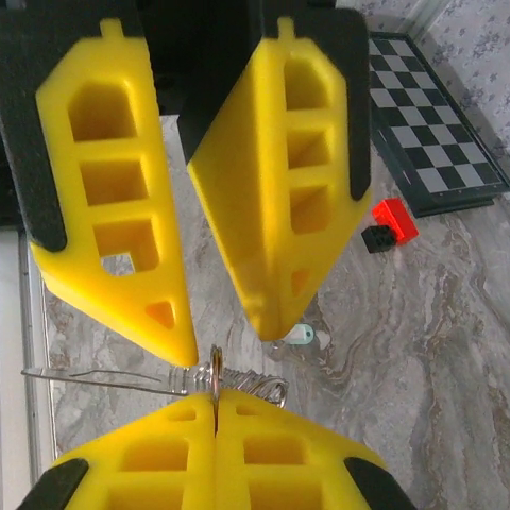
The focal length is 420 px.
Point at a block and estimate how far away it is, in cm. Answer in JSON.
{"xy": [390, 213], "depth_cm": 55.1}
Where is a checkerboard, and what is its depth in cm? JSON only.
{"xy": [444, 170], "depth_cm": 61.2}
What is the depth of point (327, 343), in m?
0.471
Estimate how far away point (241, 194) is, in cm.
9.9
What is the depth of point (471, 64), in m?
0.741
